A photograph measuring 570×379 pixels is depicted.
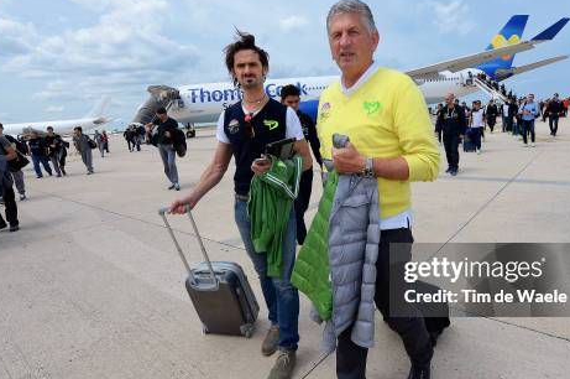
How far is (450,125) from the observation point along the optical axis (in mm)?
7190

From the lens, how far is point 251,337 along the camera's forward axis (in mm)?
2580

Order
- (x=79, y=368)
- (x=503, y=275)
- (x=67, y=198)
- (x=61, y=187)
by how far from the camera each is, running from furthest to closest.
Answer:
(x=61, y=187)
(x=67, y=198)
(x=503, y=275)
(x=79, y=368)

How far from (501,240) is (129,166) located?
14.1 m

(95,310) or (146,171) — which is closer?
(95,310)

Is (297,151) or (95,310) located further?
(95,310)

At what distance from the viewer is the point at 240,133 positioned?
213 cm

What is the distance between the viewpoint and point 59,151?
1337 cm

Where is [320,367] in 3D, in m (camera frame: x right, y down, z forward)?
(0.23, 1.11, 2.15)

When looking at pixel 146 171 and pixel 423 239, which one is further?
pixel 146 171

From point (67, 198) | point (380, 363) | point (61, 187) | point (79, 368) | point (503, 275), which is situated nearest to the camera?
point (380, 363)

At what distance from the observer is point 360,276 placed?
60.4 inches

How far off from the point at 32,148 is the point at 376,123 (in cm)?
1485

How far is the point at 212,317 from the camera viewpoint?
101 inches

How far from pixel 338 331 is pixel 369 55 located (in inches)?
48.6

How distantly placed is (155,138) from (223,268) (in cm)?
624

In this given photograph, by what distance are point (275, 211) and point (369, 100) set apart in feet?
2.92

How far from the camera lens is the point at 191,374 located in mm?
2248

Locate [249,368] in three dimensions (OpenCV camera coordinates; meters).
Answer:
(-0.22, 1.13, 2.23)

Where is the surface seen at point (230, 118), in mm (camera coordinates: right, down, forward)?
(-323, -434, 2196)

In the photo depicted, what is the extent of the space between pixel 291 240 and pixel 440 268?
5.86ft

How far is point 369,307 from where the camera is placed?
1493 mm

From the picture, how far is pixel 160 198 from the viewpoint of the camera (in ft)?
24.8
